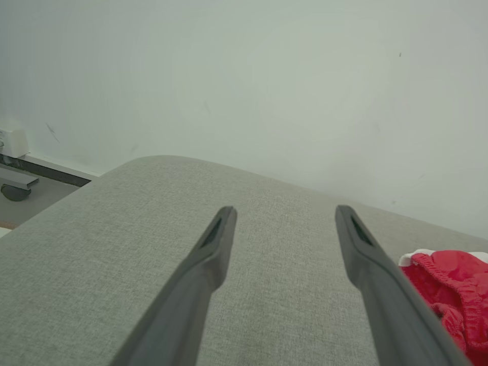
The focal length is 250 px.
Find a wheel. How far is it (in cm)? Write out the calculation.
Location: (13, 193)
Edges: (0, 190), (27, 196)
Span in the image = √((27 − 0)² + (196 − 190)²) = 28 px
Actual span ≈ 7.7 cm
Depth = focal length × actual span / span in the image = 250 × 7.7 / 28 = 68.8 cm
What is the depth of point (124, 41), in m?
0.588
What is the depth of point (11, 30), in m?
0.603
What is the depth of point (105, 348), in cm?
15.5
